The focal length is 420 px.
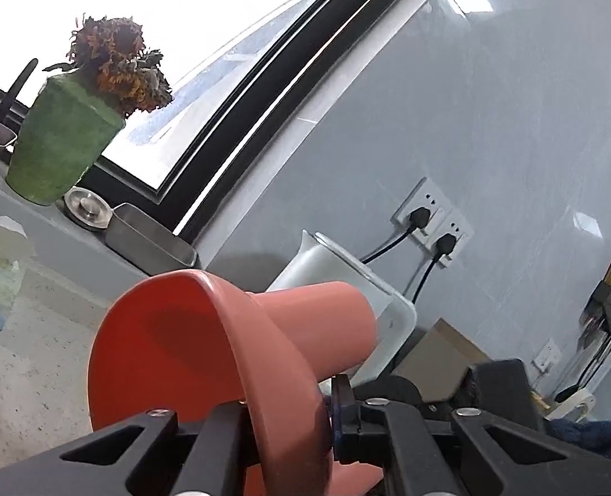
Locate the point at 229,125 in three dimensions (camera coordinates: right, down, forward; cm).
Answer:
(-11.5, -18.8, 61.8)

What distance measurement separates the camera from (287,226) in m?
0.550

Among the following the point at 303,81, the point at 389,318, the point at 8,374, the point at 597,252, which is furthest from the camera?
the point at 597,252

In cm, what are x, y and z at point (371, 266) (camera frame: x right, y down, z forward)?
(9.9, 2.7, 62.2)

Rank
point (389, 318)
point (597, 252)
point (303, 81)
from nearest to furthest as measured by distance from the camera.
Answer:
point (389, 318) < point (303, 81) < point (597, 252)

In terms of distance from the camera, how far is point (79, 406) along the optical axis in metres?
0.353

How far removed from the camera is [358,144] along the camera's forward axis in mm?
545

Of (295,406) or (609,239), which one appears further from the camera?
(609,239)

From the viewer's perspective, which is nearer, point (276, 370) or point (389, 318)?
point (276, 370)

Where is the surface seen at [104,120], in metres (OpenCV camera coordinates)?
(-0.228, -0.149, 0.427)

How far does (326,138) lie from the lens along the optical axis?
526mm

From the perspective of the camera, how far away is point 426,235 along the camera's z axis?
0.634 metres

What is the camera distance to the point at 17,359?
1.119 ft

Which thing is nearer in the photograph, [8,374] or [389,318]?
[8,374]

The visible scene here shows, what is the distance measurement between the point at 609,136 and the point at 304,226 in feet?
2.557

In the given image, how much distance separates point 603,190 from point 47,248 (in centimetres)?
111.5

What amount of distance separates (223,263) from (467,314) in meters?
0.484

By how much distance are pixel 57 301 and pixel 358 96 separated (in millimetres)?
465

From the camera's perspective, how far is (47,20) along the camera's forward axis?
1.689 feet

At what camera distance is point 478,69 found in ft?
1.895

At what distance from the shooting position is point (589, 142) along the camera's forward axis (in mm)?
749

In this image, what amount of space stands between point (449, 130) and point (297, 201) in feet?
0.852

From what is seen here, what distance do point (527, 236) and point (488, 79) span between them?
13.11 inches
